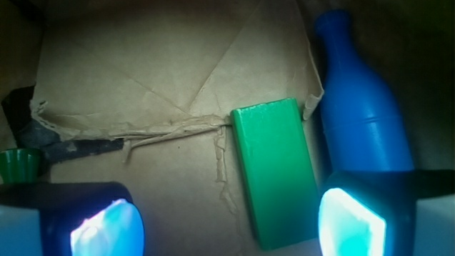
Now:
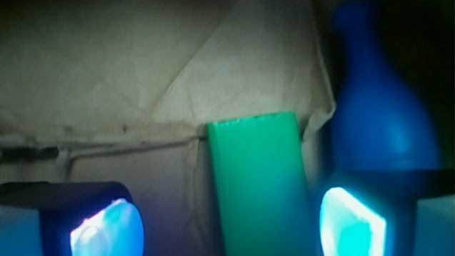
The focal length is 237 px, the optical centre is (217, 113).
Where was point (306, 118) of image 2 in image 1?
[304, 102]
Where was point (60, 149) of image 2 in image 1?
[125, 141]
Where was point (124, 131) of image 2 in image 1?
[171, 124]
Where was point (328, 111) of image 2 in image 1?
[318, 96]
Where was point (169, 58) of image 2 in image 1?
[198, 68]
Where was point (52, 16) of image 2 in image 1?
[106, 44]
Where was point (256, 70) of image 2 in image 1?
[264, 72]
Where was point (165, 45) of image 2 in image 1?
[194, 59]
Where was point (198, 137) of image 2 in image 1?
[225, 125]
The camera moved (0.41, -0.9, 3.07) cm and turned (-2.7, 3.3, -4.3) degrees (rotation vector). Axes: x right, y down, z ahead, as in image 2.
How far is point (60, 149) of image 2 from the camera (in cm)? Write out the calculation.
In image 1: (125, 141)
Lens distortion: too large to triangulate
Depth by eye ≈ 8.4 cm
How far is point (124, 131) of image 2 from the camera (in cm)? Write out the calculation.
In image 1: (171, 124)
Lens distortion: small
Corrected for the turn = (171, 124) rotated by (2.7, -3.3, 4.3) degrees = (156, 109)
Disparity in x = 156 - 124 = 32 px
Pixels from centre = 156 - 217 = -61 px
Depth = (focal length × move right - pixels from centre × move ahead) / disparity = (237 × 0.41 - (-61) × 3.07) / 32 = (97.17 - (-187.27)) / 32 = 284.44 / 32 = 8.9 cm
